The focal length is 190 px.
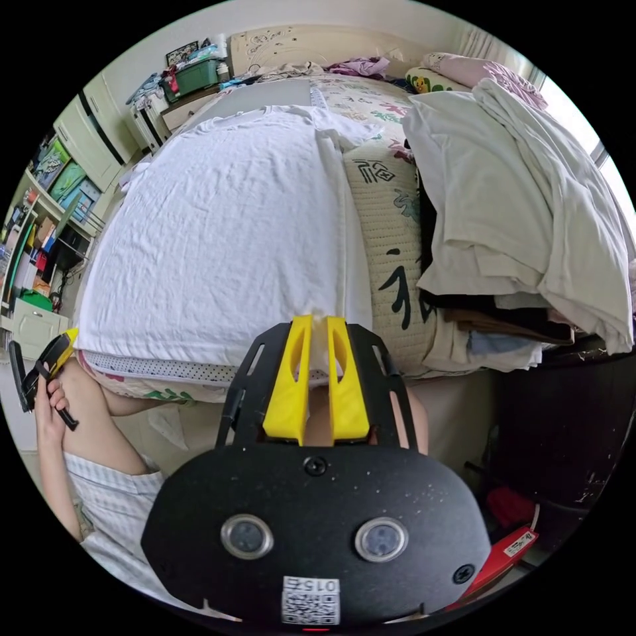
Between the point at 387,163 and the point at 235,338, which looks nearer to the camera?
the point at 235,338

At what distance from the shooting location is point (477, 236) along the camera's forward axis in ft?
0.479

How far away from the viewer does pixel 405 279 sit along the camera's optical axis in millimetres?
254

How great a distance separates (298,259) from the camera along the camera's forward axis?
0.781 ft

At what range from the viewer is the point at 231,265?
23.3cm

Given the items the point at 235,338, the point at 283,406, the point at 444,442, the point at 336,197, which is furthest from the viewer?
the point at 444,442

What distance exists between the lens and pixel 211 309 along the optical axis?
218 millimetres

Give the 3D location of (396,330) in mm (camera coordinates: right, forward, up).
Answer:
(106, 244, -12)

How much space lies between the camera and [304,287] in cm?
23.0

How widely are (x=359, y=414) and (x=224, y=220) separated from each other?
31.8cm

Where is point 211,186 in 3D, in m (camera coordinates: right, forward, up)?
(-0.211, 0.271, 0.264)

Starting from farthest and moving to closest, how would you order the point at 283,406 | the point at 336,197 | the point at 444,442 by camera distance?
the point at 444,442
the point at 336,197
the point at 283,406

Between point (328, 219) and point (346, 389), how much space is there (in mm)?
259

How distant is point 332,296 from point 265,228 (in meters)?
0.143

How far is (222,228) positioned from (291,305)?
172 mm

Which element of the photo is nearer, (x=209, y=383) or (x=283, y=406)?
(x=283, y=406)

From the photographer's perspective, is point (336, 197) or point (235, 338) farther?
point (336, 197)

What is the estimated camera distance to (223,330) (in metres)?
0.215

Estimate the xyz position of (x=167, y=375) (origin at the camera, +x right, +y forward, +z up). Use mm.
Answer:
(-239, 228, -85)

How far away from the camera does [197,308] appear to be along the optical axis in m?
0.218

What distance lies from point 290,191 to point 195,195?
196 mm

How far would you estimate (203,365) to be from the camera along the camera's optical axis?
22.8 cm

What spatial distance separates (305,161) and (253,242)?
220 millimetres
